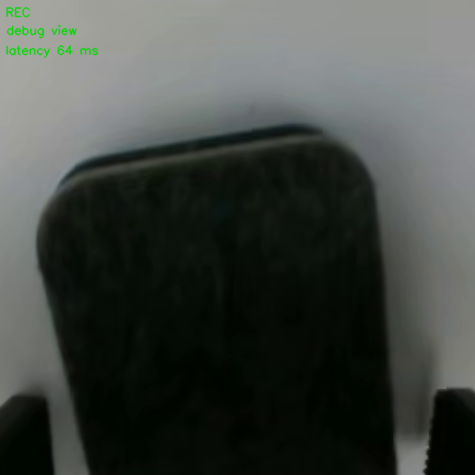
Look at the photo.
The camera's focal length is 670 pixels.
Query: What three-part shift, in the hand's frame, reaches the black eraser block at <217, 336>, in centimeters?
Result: Left 0.4 cm, up 2.3 cm, back 1.1 cm
